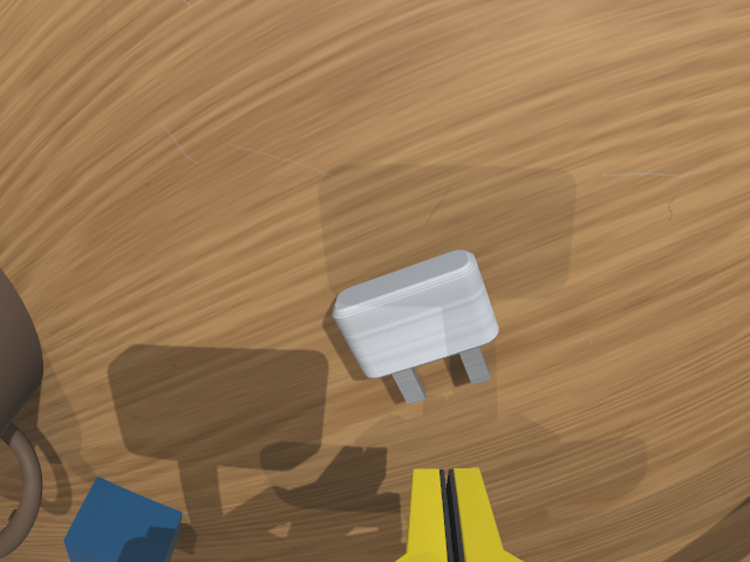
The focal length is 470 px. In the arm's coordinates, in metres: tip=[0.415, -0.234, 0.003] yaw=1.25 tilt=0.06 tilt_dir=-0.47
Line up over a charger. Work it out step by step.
Charger: pixel (418, 320)
Spot straight below the gripper: (431, 359)
Offset right in the image: about -0.005 m
Offset up in the image: about 0.026 m
Image right, in the arm's axes = (cos(yaw), sin(yaw)) = (cos(1.25), sin(1.25)) = (0.315, 0.949)
Image up, in the arm's axes = (-sin(yaw), cos(yaw)) = (-0.949, 0.315)
Move = offset right * image right + offset up * image up = -0.005 * (0.315, 0.949) + 0.026 * (-0.949, 0.315) = (-0.026, 0.003) m
Target = tip + move = (0.415, -0.234) + (-0.026, 0.003) = (0.389, -0.231) m
Length of the move = sqrt((-0.026)^2 + 0.003^2) = 0.026 m
Already lined up (within 0.02 m)? 0.026 >= 0.02, so no
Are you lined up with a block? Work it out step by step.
Block: pixel (122, 527)
Spot straight below the gripper: (431, 359)
Offset right in the image: about -0.142 m
Offset up in the image: about -0.098 m
Image right, in the arm's axes = (cos(yaw), sin(yaw)) = (cos(1.25), sin(1.25)) = (0.315, 0.949)
Image up, in the arm's axes = (-sin(yaw), cos(yaw)) = (-0.949, 0.315)
Move = offset right * image right + offset up * image up = -0.142 * (0.315, 0.949) + (-0.098) * (-0.949, 0.315) = (0.048, -0.166) m
Target = tip + move = (0.415, -0.234) + (0.048, -0.166) = (0.463, -0.400) m
Length of the move = sqrt(0.048^2 + (-0.166)^2) = 0.173 m
Lined up (within 0.02 m)? 0.173 >= 0.02, so no
